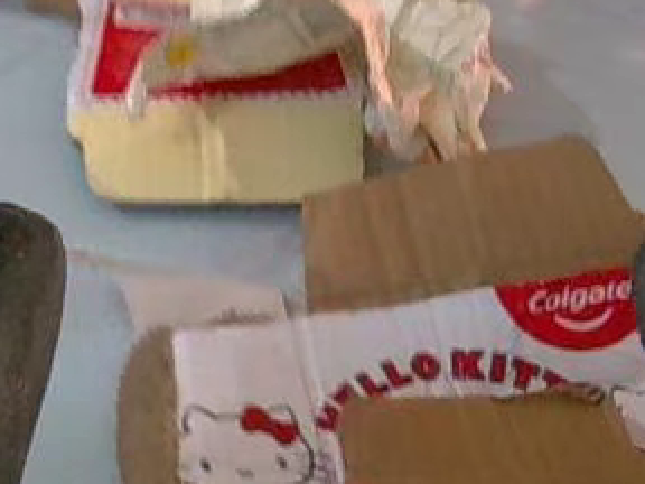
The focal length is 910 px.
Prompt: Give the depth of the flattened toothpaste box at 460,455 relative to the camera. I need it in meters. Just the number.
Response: 0.168

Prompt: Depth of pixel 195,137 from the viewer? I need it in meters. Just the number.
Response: 0.236

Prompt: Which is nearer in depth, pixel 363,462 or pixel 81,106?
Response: pixel 363,462

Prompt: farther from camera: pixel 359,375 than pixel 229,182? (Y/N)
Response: N.

